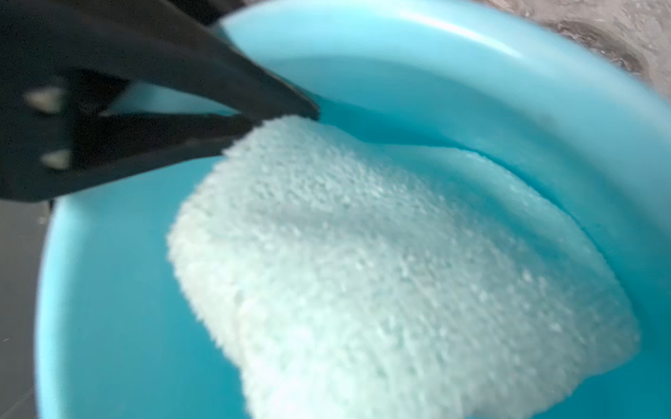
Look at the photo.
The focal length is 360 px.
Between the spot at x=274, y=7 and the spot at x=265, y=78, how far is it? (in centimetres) 1.5
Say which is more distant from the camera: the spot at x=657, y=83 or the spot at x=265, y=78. spot at x=657, y=83
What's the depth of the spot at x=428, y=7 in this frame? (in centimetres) 7.4
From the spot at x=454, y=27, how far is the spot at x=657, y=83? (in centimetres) 34.3
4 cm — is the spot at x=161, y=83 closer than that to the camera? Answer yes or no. no
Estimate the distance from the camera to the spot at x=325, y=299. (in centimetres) 6.7
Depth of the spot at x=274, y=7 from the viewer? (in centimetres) 8.3
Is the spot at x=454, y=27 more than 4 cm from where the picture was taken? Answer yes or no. yes
